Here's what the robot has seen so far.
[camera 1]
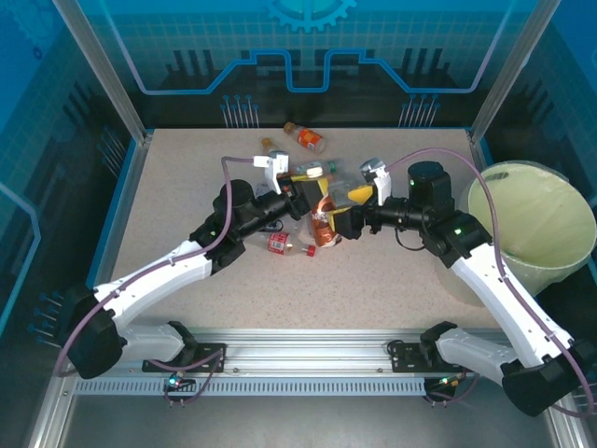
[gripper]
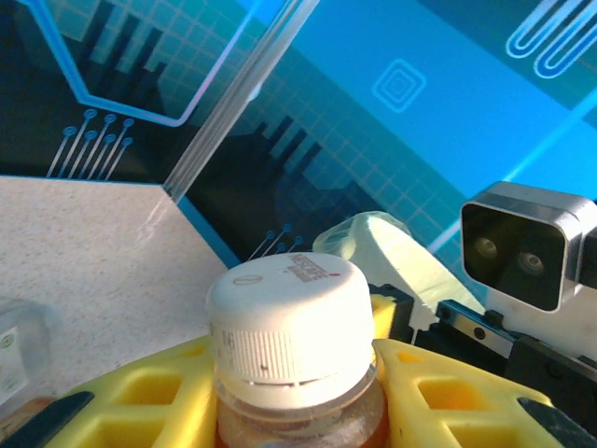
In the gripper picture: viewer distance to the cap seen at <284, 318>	5.6 cm
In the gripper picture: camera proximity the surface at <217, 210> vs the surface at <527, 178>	the surface at <527, 178>
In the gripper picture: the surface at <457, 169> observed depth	61.2 cm
